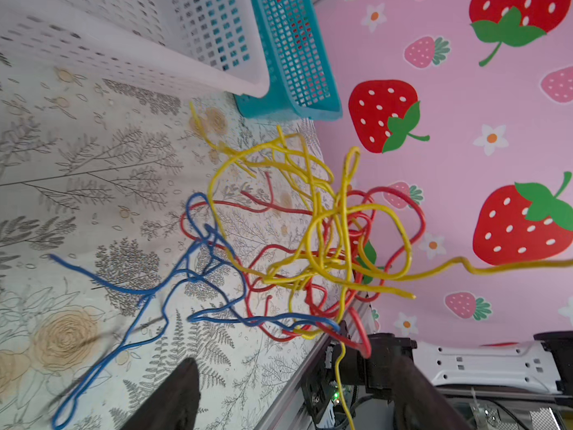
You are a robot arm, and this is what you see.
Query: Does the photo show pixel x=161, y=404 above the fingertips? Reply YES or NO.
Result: NO.
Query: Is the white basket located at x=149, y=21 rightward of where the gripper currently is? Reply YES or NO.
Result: NO.
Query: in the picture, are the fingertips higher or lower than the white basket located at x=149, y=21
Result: In the picture, the fingertips appear lower than the white basket located at x=149, y=21.
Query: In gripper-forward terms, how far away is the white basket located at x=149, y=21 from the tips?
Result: 32 cm in the pointing direction.
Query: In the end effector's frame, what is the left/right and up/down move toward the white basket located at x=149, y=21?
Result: Move the gripper 17 cm left and 13 cm up.
